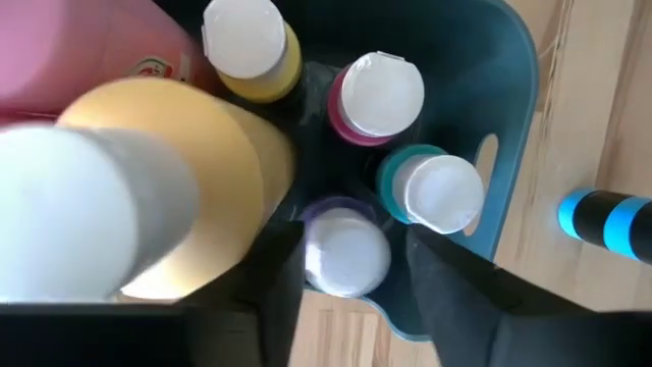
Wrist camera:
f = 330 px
Which way the yellow jar at 245,41 moves to reach the teal jar at 438,194, left or right in the image: right.
To reach the yellow squeeze bottle at 153,174, the teal jar at 438,194 would have to move horizontally in the image, toward the left.
To reach the purple jar at 346,250, the yellow jar at 245,41 would have to move horizontally in the image, toward the right.
the depth move for the yellow squeeze bottle at 153,174 to reach the magenta jar at 379,94, relative to the camera, is farther
For the purple jar at 346,250 to get to the blue-grey tray at 514,112, it must be dragged across the image to the right.
compared to the yellow jar at 245,41, the magenta jar at 379,94 is more to the right in this shot.
